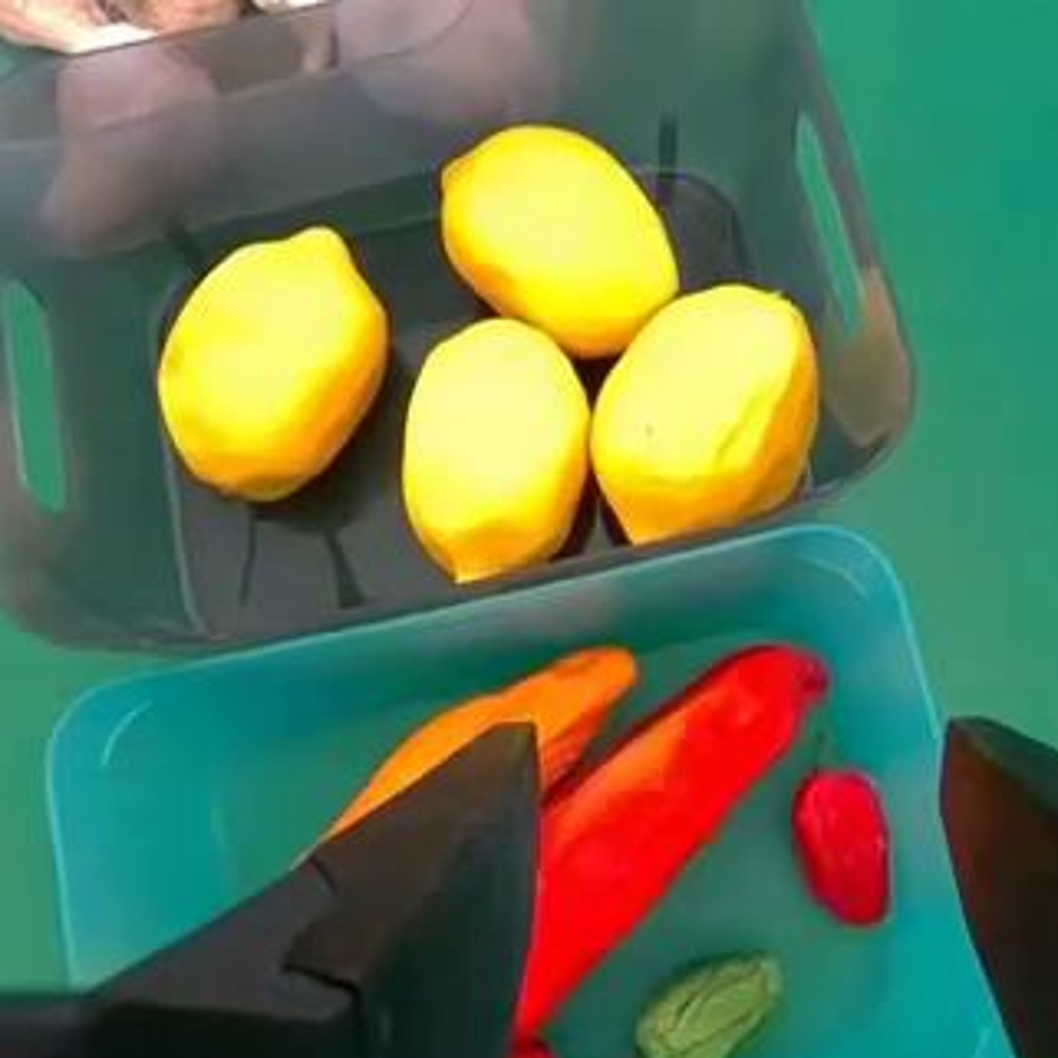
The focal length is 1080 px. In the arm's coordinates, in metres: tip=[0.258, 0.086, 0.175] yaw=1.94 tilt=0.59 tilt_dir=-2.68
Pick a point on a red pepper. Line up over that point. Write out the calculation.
Red pepper: pixel (637, 819)
Spot straight below the gripper: (716, 821)
Offset right in the picture ≈ -0.018 m
Offset up in the picture ≈ 0.001 m
Picture right, in the arm's axes = (cos(yaw), sin(yaw)) = (cos(1.94), sin(1.94)) = (-0.361, 0.933)
Picture up, in the arm's axes = (-sin(yaw), cos(yaw)) = (-0.933, -0.361)
Move = offset right × picture right + offset up × picture up = -0.018 × (-0.361, 0.933) + 0.001 × (-0.933, -0.361) = (0.006, -0.017) m
Goal = tip + move = (0.258, 0.086) + (0.006, -0.017) = (0.264, 0.069) m
Length of the move = √(0.006² + (-0.017)²) = 0.018 m
Lined up before the move (within 0.02 m)? 0.018 < 0.02, so yes
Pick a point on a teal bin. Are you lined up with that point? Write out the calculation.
Teal bin: pixel (212, 759)
Spot straight below the gripper: (716, 821)
Offset right in the picture ≈ -0.134 m
Offset up in the picture ≈ 0.017 m
Picture right, in the arm's axes = (cos(yaw), sin(yaw)) = (cos(1.94), sin(1.94)) = (-0.361, 0.933)
Picture up, in the arm's axes = (-sin(yaw), cos(yaw)) = (-0.933, -0.361)
Move = offset right × picture right + offset up × picture up = -0.134 × (-0.361, 0.933) + 0.017 × (-0.933, -0.361) = (0.033, -0.131) m
Goal = tip + move = (0.258, 0.086) + (0.033, -0.131) = (0.291, -0.045) m
Length of the move = √(0.033² + (-0.131)²) = 0.135 m
Lined up (within 0.02 m)? 0.135 ≥ 0.02, so no
